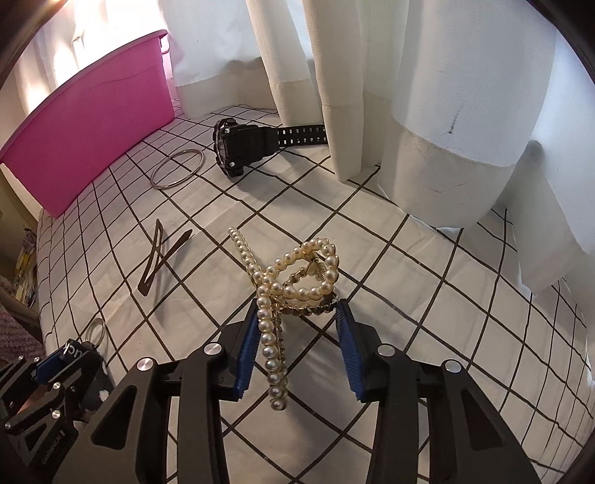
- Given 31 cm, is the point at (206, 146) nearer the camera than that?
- yes
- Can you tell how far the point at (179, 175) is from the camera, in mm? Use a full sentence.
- Along the camera's viewing axis, the point at (179, 175) is 215 mm out.
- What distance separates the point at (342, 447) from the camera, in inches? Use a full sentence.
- The point at (342, 447) lies at roughly 3 in from the camera.
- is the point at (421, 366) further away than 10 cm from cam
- no
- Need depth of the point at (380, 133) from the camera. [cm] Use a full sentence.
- The distance from the camera to the point at (380, 133) is 16 cm.
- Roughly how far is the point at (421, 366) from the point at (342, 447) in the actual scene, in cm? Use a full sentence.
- The actual distance between the point at (421, 366) and the point at (342, 447) is close to 7 cm.
